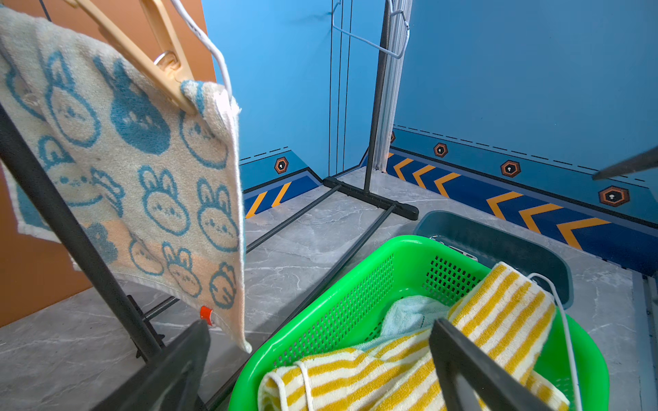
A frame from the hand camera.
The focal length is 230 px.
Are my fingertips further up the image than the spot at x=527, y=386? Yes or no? Yes.
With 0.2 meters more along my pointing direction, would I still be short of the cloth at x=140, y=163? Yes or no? no
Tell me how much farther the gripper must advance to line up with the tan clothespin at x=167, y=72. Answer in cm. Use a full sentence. Along where the gripper points, the separation between its tips and the tan clothespin at x=167, y=72 is 8.6 centimeters.
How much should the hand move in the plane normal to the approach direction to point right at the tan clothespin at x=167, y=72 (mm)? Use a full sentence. The in-plane displacement from the gripper axis to the tan clothespin at x=167, y=72 amounts to 88 millimeters left and 91 millimeters up.
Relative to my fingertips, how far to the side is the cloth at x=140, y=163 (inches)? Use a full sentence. The lateral offset of the cloth at x=140, y=163 from the gripper fingertips is 5.9 inches left.
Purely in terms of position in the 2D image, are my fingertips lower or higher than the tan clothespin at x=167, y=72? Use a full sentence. The fingertips are lower in the 2D image.
